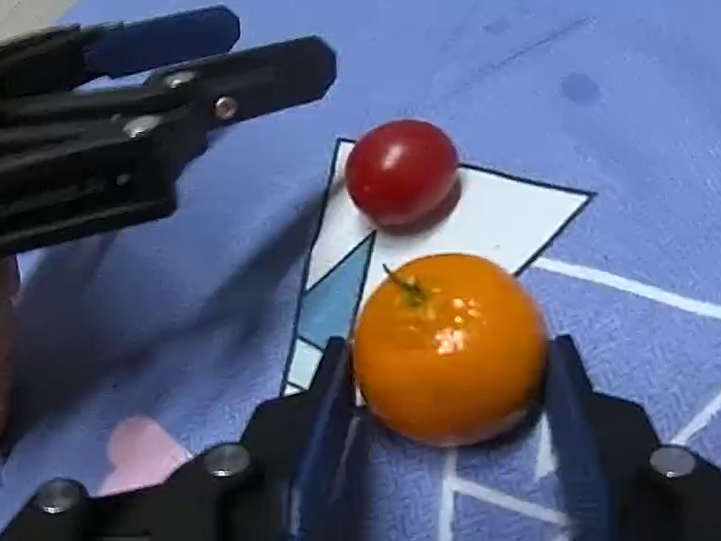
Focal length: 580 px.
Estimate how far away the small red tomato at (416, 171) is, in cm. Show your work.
Real span ~ 3.2 cm
Edges: (349, 197), (458, 155)
Span in the image = sqrt((458 - 349)**2 + (197 - 155)**2) = 117 px
Distance from the camera = focal length * real span / span in the image = 580 * 3.2 / 117 = 15.9 cm
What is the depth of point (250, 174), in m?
0.205
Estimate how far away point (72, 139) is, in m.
0.096
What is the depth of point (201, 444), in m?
0.138
